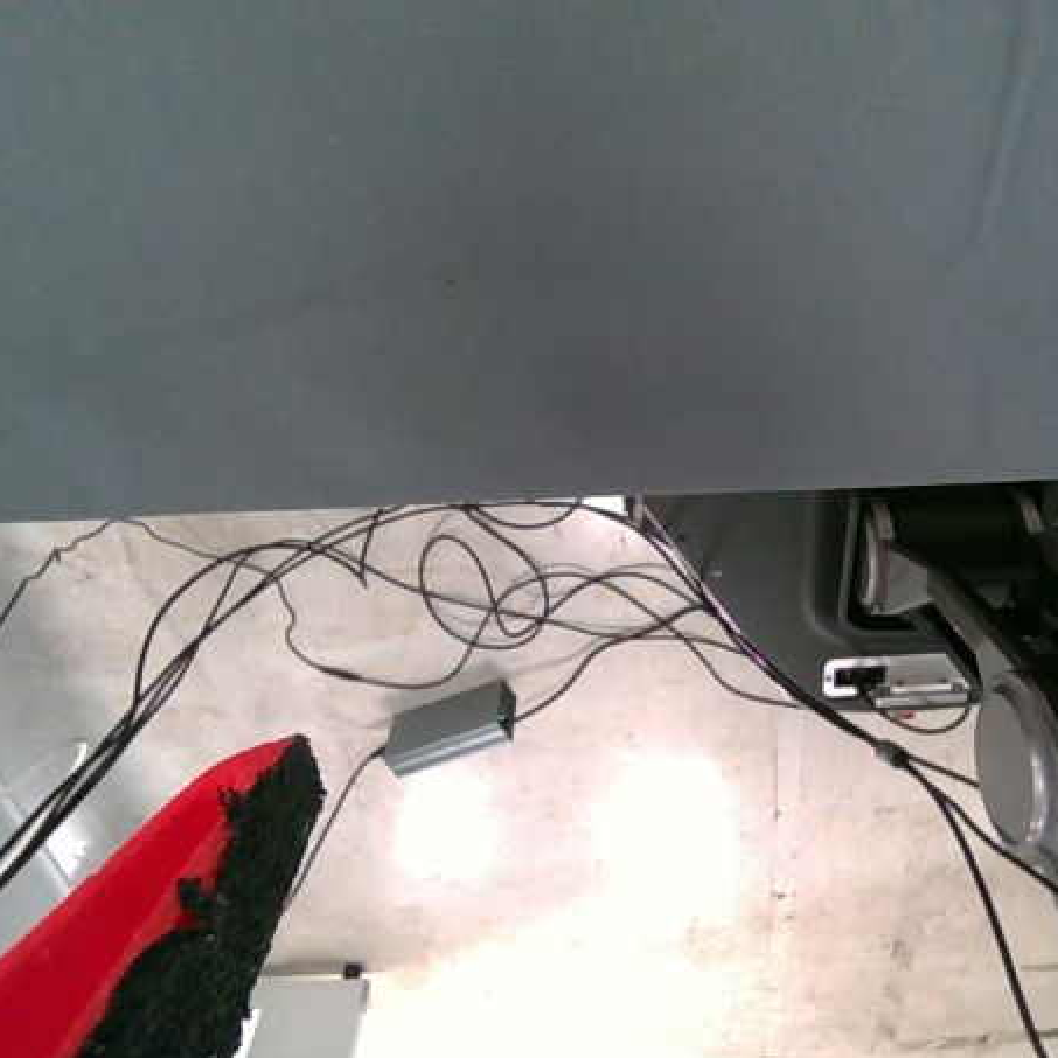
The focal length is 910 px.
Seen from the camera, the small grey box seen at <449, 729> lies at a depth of 1.42 metres.
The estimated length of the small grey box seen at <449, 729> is 0.22 metres.
